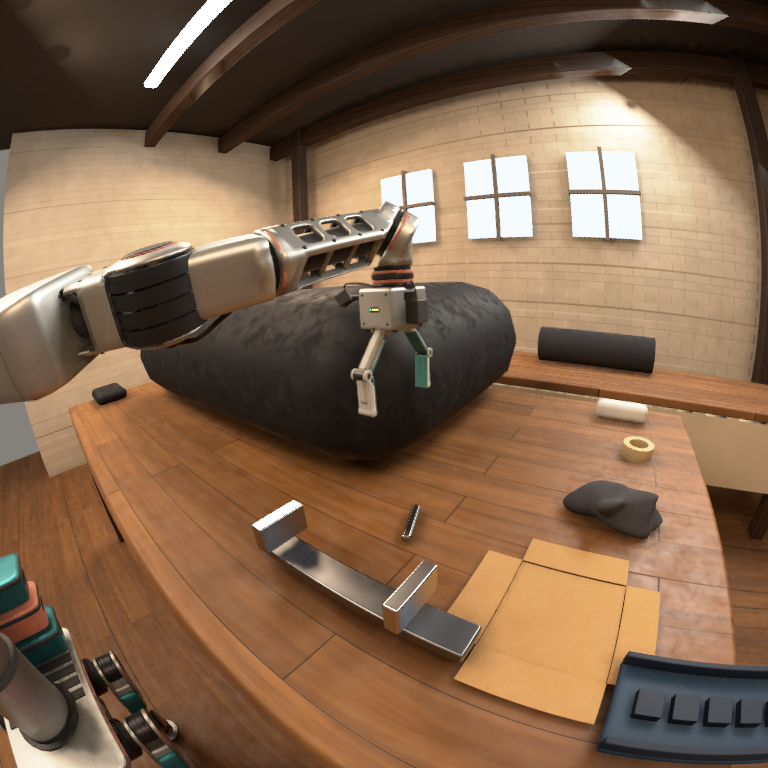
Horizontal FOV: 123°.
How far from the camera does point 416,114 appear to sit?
2.764 meters

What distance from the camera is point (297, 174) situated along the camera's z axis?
3449 mm

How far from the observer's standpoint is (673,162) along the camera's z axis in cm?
166.6

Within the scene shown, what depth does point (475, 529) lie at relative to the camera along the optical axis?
1.954 feet

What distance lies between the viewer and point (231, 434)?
1.061 metres

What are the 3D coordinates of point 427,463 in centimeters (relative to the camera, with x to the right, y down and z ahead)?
(10.6, 19.3, 84.6)

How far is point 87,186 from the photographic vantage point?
2110 mm

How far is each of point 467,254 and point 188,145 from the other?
10.413 ft

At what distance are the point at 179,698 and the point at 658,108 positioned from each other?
14.469 feet

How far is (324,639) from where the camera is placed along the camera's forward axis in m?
0.385

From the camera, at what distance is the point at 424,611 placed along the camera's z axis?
391mm

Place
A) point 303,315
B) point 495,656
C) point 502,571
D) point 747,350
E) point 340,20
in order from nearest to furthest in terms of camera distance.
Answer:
point 495,656 → point 502,571 → point 303,315 → point 340,20 → point 747,350

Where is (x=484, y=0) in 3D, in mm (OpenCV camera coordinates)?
(633, -2414, 1233)

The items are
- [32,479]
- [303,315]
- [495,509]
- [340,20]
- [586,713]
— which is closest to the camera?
[586,713]

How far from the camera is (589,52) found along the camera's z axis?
4.980 feet

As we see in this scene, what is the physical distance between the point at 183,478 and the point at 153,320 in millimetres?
676

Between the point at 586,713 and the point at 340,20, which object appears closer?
the point at 586,713

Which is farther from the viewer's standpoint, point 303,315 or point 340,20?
point 340,20

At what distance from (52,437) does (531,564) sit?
3688 mm

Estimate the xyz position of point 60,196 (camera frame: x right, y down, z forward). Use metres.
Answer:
(-2.887, -1.673, 1.921)

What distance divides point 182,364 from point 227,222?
3.172 m

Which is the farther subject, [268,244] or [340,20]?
[340,20]

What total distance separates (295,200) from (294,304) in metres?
3.446
